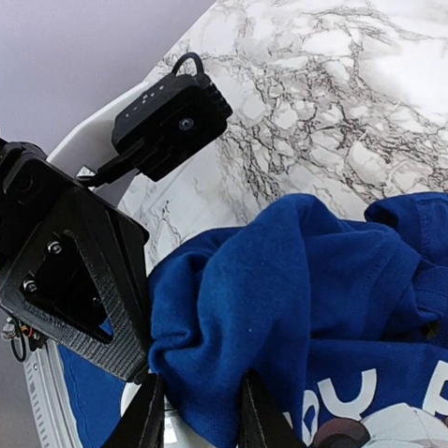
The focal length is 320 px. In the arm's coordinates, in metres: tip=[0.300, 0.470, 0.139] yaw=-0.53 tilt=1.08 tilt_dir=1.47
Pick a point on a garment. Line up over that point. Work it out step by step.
Garment: at (328, 304)
Going straight down, the gripper lands at: (196, 386)
Gap right in the picture ≈ 0.029 m
Gap up in the picture ≈ 0.031 m
Picture right, in the arm's axes = (cos(yaw), sin(yaw)) = (cos(-0.53), sin(-0.53)) = (0.863, -0.506)
Picture up, in the arm's axes = (-sin(yaw), cos(yaw)) = (0.506, 0.863)
Move = gap right × picture right + gap up × picture up = 0.029 × (0.863, -0.506) + 0.031 × (0.506, 0.863) = (0.041, 0.012) m
New position = tip + move = (0.300, 0.470) + (0.041, 0.012) = (0.341, 0.482) m
Length of the move = √(0.041² + 0.012²) = 0.043 m
Lined up already (within 0.02 m)? 0.043 ≥ 0.02, so no
